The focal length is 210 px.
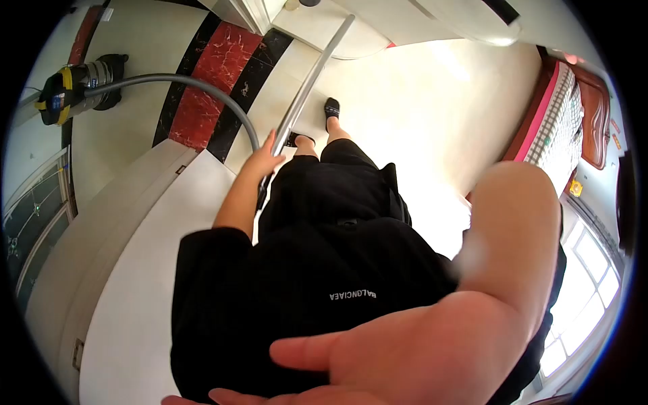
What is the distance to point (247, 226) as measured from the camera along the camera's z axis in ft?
1.30

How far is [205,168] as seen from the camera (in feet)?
3.35

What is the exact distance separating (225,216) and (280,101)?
2.731 feet

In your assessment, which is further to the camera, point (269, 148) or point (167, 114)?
point (167, 114)

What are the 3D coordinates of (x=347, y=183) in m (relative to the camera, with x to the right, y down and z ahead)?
(0.069, -0.044, 0.465)

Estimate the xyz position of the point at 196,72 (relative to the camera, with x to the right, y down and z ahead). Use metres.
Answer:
(-0.678, -0.737, 0.842)

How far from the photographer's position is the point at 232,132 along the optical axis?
3.555 feet

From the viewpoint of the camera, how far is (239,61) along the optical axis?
0.86 m

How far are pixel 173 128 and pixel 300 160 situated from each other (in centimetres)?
100.7

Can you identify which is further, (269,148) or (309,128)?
(309,128)

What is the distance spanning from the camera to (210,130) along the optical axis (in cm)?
104.9

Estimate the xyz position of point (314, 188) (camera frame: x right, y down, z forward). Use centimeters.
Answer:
(-0.5, -3.1, 43.5)

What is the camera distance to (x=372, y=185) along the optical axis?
481mm

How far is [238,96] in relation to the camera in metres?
0.97

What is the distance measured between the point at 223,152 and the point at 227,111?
25.3 centimetres

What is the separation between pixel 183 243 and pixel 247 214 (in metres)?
0.15

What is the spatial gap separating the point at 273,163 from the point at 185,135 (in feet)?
3.11

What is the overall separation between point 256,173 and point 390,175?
1.168ft

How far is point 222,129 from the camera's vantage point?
1064 millimetres

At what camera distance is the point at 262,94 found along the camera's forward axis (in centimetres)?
99.3
